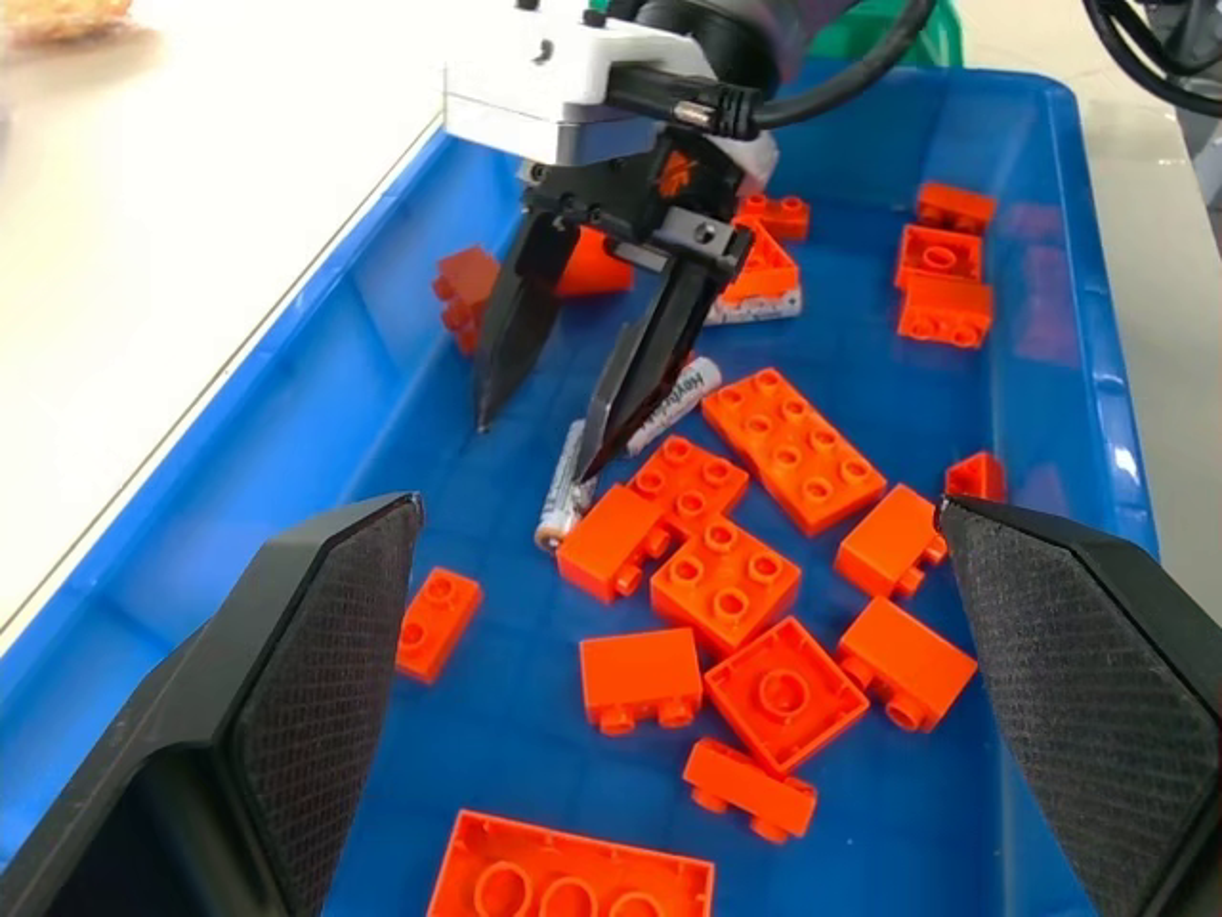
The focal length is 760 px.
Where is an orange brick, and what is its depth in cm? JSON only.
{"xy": [447, 600], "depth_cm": 20.7}
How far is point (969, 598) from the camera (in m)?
0.093
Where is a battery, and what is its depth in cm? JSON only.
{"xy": [697, 381], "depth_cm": 25.0}
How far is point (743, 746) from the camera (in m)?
0.187
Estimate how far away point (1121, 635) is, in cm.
6.5
